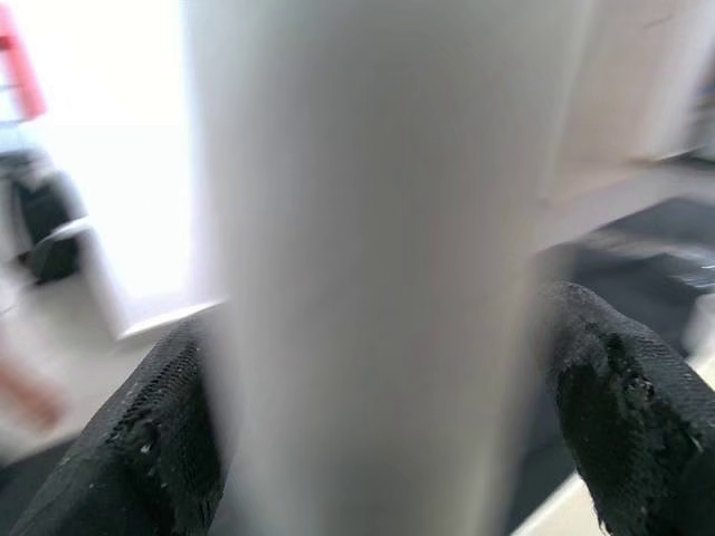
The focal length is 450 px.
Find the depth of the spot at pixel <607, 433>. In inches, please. Roughly 2.6 inches from the viewpoint.
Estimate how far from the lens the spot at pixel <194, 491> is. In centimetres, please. Maybe 6.8 centimetres.
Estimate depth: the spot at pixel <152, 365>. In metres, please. Approximately 0.070 metres.
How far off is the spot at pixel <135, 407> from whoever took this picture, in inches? It's 2.5 inches away.
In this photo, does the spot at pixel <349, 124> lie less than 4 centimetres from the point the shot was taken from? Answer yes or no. no
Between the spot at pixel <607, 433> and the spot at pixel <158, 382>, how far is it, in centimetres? My estimate is 6.8 centimetres.
